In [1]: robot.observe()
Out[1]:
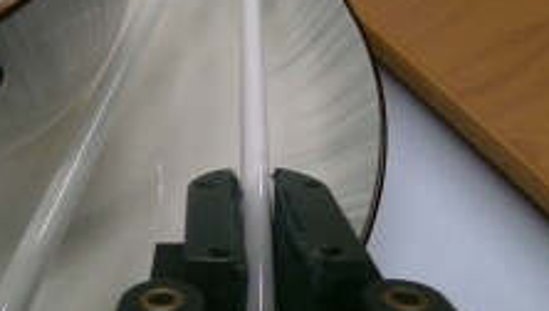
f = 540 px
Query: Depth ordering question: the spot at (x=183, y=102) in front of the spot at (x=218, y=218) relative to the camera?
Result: No.
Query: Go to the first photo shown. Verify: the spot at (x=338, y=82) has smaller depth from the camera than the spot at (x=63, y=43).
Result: No.
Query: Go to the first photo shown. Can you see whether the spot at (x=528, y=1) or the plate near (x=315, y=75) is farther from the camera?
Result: The spot at (x=528, y=1).
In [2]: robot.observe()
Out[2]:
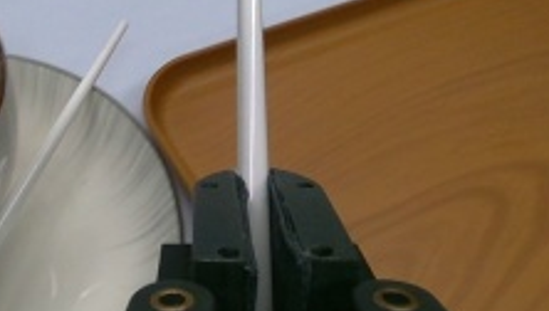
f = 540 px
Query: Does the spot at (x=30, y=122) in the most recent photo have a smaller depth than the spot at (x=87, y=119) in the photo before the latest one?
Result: No.
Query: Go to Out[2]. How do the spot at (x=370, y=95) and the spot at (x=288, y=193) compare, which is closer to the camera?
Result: The spot at (x=288, y=193).
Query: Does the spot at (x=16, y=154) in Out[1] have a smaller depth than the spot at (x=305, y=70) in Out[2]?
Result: Yes.
